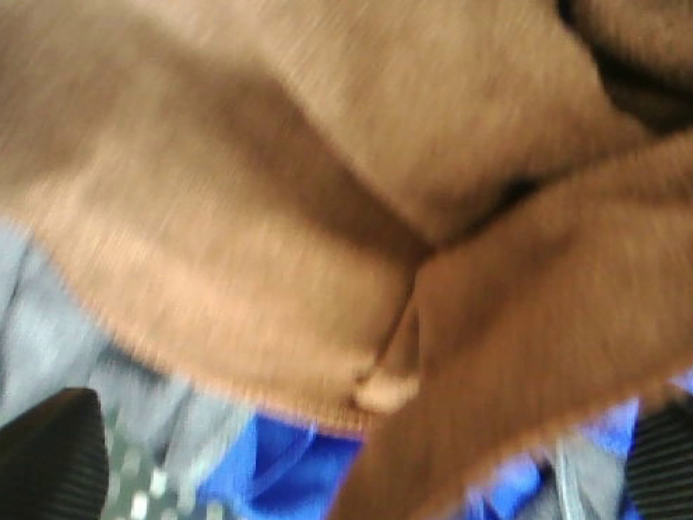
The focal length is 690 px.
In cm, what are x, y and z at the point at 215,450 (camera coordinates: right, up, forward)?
(-3.9, -5.7, 20.8)

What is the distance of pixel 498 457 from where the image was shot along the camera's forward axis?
0.098 meters

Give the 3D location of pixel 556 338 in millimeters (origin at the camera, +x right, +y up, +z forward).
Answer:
(32, -12, 104)

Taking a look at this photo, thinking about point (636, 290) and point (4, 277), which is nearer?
point (636, 290)

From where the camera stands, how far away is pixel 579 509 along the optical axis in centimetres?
20.5

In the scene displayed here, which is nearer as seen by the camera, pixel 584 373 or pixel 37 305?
pixel 584 373

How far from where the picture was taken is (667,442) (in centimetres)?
10.7

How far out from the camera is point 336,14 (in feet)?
0.401

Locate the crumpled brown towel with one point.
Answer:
(274, 160)

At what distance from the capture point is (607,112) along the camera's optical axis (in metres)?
0.116

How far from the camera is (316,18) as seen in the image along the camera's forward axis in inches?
4.86

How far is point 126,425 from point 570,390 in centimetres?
15.5

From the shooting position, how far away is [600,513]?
20.0 centimetres

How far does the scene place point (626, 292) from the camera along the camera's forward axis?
0.334 ft

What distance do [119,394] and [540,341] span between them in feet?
0.477

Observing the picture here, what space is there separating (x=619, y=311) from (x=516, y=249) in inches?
1.00

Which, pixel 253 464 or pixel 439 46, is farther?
pixel 253 464

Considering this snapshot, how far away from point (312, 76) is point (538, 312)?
59mm
